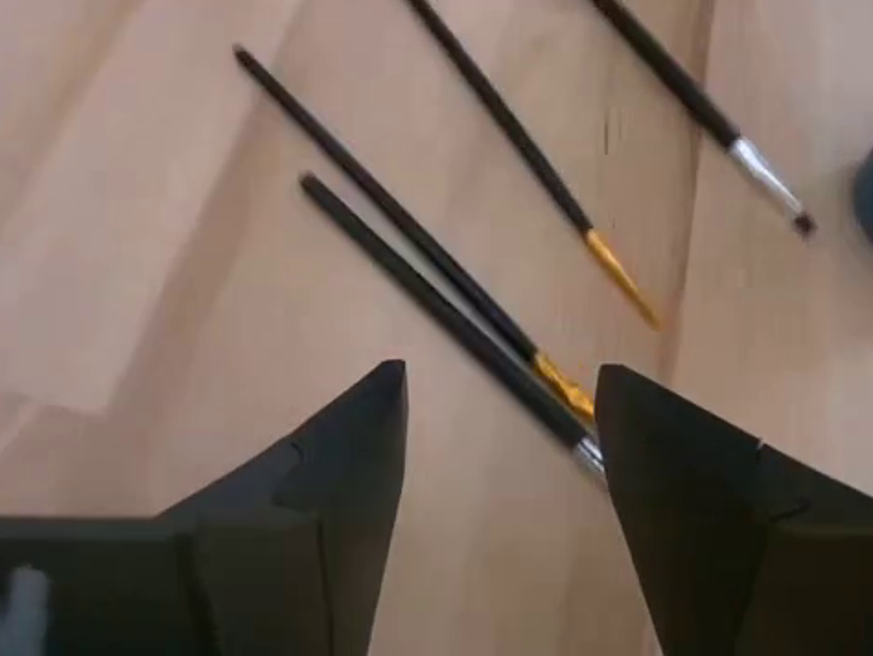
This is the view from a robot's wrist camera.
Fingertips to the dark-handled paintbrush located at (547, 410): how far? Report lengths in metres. That's about 0.048 metres.
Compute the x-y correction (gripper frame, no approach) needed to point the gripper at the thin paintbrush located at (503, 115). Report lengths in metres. Shift 0.004 metres right and 0.052 metres up.
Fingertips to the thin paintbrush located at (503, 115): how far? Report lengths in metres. That's about 0.115 metres.
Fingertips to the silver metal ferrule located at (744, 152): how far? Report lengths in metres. That's about 0.143 metres.
